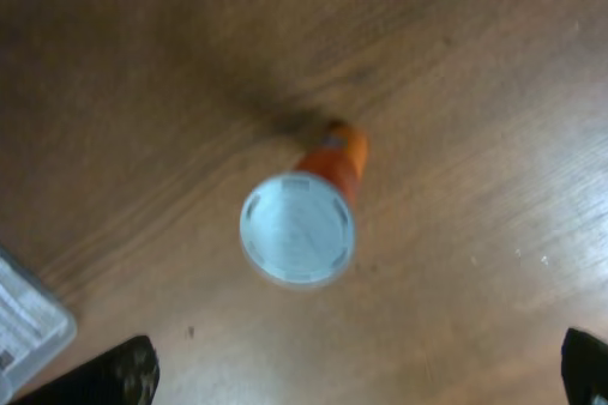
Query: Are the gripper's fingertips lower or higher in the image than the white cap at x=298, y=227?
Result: The gripper's fingertips are lower in the image.
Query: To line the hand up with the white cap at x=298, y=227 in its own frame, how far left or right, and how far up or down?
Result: Move the gripper 1.3 cm left and 2.2 cm up.
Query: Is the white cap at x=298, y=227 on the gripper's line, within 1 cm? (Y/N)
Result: N
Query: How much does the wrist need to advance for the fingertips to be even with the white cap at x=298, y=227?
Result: Estimated 2.7 cm.
